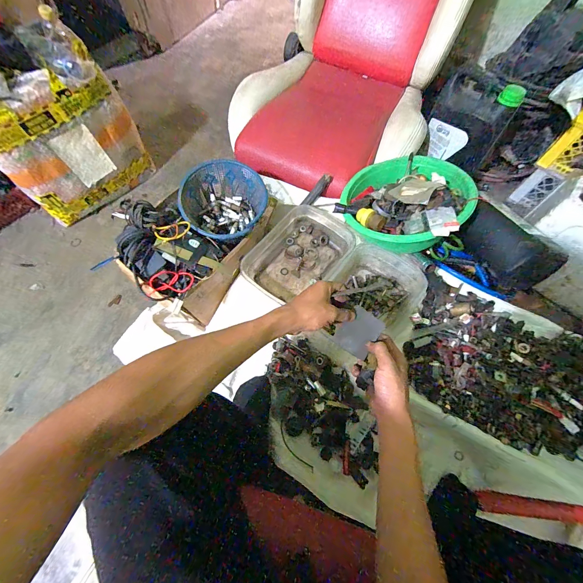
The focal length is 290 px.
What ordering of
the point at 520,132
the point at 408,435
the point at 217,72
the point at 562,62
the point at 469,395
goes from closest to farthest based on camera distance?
the point at 408,435 < the point at 469,395 < the point at 562,62 < the point at 520,132 < the point at 217,72

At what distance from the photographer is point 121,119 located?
78.1cm

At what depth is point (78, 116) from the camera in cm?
69.7

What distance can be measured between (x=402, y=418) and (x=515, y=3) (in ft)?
4.030

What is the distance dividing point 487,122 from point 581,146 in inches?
9.96

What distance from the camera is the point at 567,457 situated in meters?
0.546

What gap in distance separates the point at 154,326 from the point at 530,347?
857mm

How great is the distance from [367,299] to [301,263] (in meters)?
0.175

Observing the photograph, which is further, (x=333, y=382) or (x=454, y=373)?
(x=333, y=382)

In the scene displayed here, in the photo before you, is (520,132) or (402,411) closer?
(402,411)

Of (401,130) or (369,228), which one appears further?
(401,130)

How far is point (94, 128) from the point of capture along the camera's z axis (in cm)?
73.9

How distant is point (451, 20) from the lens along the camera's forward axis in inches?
28.35

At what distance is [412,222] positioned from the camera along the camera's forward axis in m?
0.569

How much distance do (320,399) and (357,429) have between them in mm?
107

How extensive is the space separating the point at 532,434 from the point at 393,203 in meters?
0.520

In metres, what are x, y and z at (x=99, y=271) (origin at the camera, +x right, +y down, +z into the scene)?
(-0.546, -0.056, 0.817)

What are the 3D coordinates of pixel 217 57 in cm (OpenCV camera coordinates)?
(-32.0, -101.4, 124.4)

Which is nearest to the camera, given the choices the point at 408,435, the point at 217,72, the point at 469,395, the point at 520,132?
the point at 408,435

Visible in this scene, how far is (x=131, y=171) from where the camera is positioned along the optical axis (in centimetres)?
88.5

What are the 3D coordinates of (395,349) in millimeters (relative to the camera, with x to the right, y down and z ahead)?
(160, 89, 444)

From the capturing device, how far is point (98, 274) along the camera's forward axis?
0.815 m

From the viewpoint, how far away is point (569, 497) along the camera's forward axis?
0.551 metres
